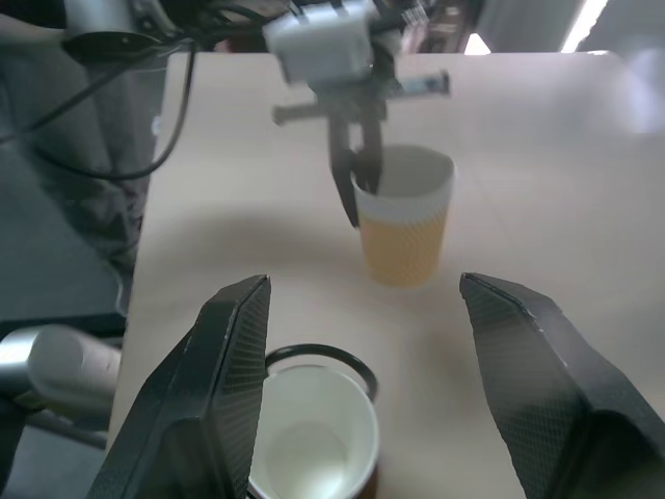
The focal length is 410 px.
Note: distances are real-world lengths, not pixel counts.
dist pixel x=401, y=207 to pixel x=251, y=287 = 0.19 meters
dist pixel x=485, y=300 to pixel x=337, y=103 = 0.18 meters
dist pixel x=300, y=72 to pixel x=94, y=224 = 0.93 meters
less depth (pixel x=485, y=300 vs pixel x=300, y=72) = Pixel x=485, y=300
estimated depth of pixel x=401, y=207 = 0.27 meters
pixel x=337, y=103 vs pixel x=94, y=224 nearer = Pixel x=337, y=103
